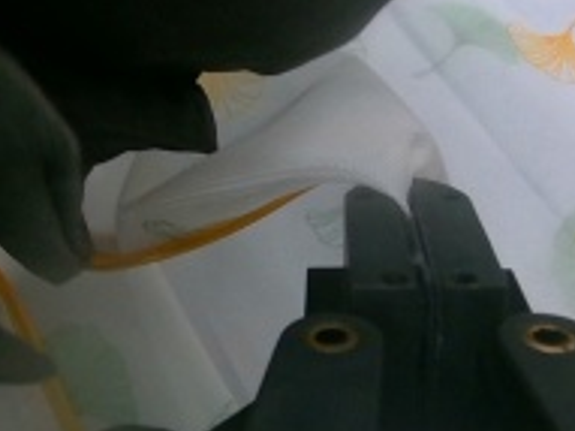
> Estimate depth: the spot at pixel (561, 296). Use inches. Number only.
9.6
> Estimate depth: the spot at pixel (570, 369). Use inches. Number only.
2.5
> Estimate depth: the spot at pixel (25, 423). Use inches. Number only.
9.4
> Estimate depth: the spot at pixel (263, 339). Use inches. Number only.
9.7
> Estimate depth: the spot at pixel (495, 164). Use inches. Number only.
11.0
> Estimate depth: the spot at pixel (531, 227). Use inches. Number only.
10.3
